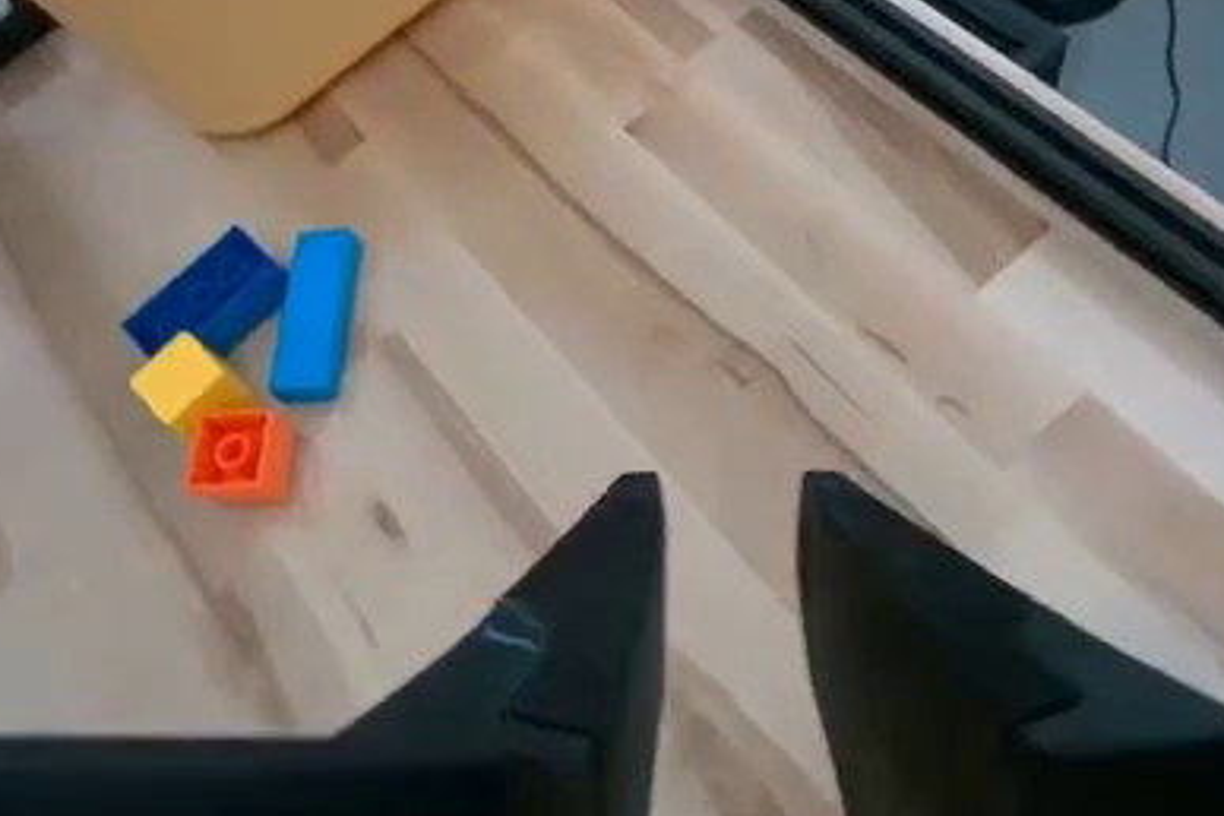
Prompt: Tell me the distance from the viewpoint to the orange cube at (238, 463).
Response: Close to 38.9 centimetres.

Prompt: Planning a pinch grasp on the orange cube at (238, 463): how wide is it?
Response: 3.9 centimetres

